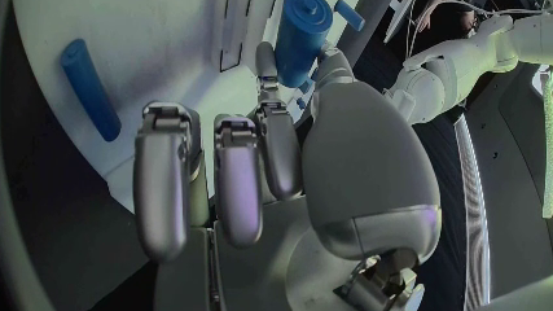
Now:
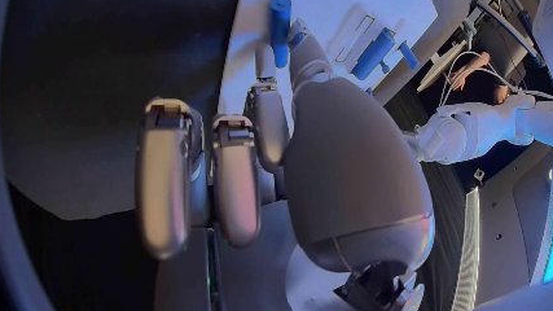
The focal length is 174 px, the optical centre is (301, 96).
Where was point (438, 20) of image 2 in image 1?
out of view
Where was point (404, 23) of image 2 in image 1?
out of view
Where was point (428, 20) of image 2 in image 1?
out of view
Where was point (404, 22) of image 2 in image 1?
out of view
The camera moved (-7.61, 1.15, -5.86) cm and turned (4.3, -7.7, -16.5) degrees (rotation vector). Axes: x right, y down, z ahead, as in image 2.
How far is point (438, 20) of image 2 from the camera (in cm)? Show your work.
In image 1: out of view, so can't triangulate
Estimated depth ≈ 32.4 cm
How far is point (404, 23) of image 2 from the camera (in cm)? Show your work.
In image 1: out of view, so can't triangulate
Estimated depth ≈ 23.5 cm
